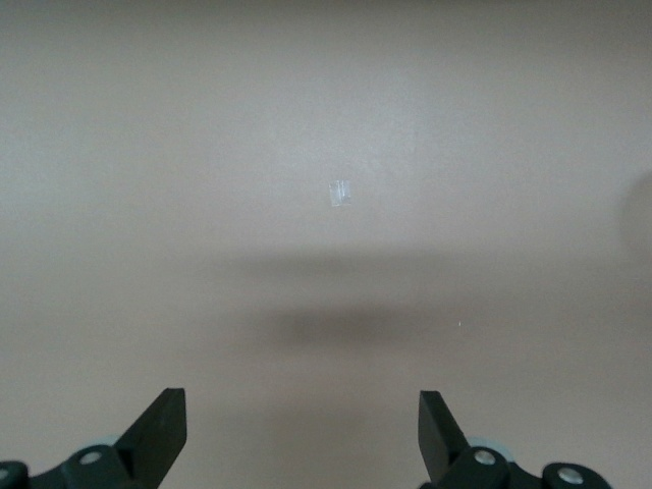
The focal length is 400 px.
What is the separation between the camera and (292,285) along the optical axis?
0.496 metres

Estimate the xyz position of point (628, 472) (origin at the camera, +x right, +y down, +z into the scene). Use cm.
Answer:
(38.5, 28.8, 50.6)

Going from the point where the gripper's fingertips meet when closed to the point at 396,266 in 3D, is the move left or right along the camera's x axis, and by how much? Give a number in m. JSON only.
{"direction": "right", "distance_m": 0.094}

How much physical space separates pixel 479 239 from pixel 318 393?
11.10 inches

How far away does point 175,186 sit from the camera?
488mm

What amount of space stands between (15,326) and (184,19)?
0.451 meters

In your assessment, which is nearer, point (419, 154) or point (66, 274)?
point (419, 154)

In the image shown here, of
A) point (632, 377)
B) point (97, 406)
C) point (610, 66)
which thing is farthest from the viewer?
point (97, 406)

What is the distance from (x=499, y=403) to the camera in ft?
1.650

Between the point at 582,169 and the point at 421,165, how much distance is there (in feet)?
0.624

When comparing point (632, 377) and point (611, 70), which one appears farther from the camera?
point (632, 377)

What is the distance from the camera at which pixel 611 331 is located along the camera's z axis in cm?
48.6

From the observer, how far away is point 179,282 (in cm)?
50.3

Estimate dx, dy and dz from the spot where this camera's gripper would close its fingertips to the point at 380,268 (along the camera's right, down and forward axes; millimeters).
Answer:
(74, -38, 324)

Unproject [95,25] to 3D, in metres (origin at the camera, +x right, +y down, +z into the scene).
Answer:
(-0.279, -0.266, 0.467)

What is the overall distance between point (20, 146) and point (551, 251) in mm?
669

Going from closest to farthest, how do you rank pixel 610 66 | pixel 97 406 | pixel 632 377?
pixel 610 66
pixel 632 377
pixel 97 406

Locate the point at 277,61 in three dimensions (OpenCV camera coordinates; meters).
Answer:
(-0.061, -0.221, 0.464)

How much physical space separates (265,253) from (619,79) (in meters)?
0.460

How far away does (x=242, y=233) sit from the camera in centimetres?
49.1

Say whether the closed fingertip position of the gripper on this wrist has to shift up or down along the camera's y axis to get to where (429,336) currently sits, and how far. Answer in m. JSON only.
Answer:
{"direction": "down", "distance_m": 0.048}

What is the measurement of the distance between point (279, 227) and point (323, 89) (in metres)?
0.173

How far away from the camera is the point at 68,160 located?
19.27 inches

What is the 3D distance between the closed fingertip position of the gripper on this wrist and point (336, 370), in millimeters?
356

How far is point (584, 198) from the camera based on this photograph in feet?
1.534

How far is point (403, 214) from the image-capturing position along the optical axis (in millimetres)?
479

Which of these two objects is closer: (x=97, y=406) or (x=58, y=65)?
(x=58, y=65)
